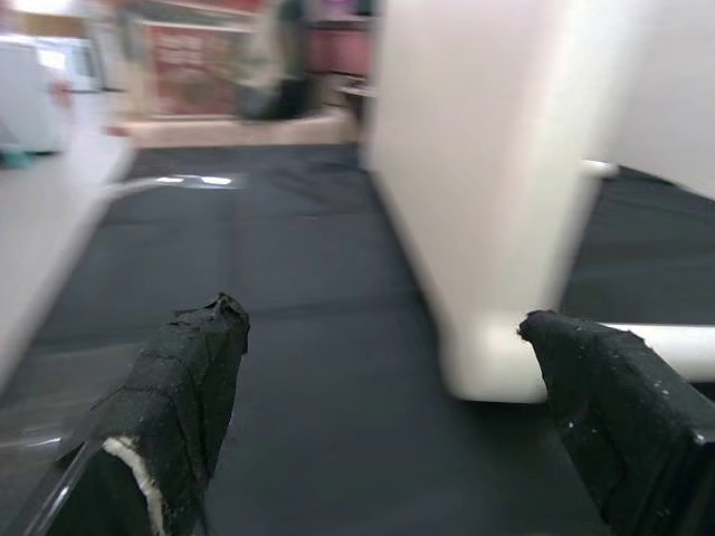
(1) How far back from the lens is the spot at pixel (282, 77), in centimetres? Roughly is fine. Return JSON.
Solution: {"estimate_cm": 100}
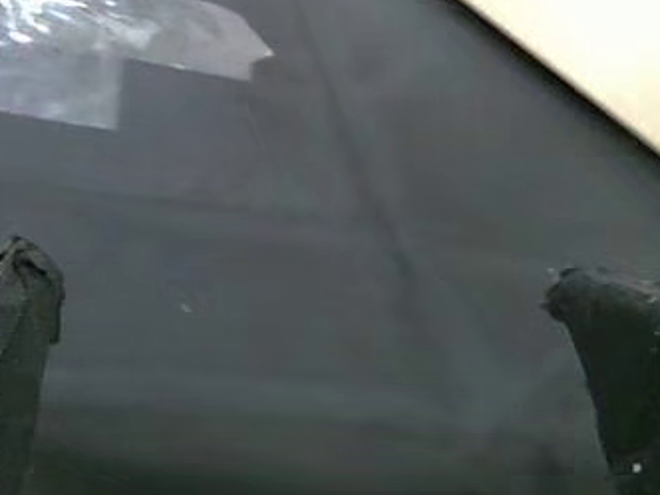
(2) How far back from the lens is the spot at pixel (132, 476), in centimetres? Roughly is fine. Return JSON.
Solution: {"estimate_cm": 15}
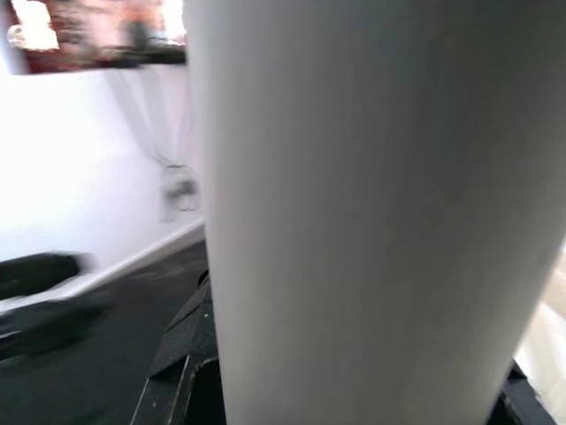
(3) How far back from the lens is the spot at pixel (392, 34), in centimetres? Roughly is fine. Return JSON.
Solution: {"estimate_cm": 4}
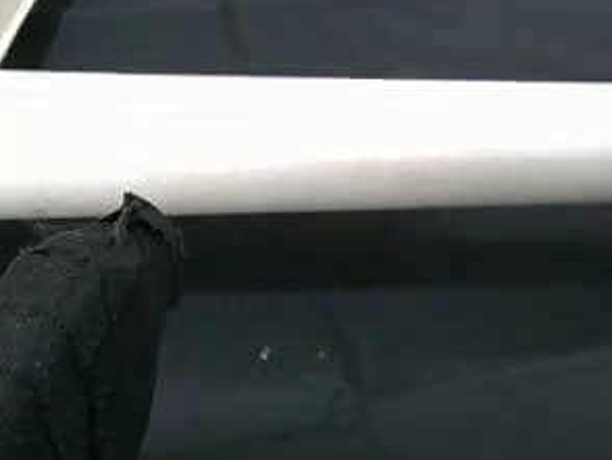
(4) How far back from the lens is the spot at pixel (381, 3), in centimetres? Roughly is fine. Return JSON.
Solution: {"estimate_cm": 33}
